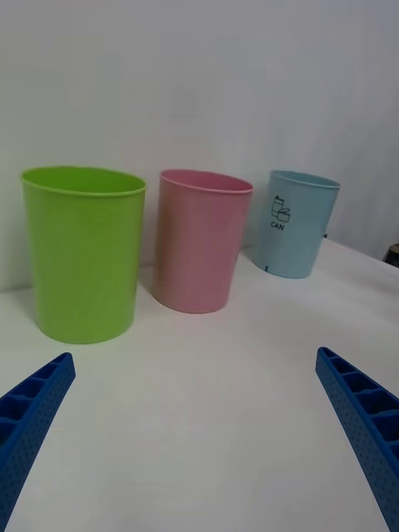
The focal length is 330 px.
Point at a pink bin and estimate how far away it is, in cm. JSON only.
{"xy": [197, 246], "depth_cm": 48.2}
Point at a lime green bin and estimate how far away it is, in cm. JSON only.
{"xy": [81, 258], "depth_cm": 39.1}
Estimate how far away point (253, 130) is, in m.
0.703
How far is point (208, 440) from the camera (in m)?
0.338
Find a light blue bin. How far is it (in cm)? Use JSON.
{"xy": [291, 225], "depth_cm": 65.1}
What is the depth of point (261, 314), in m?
0.564
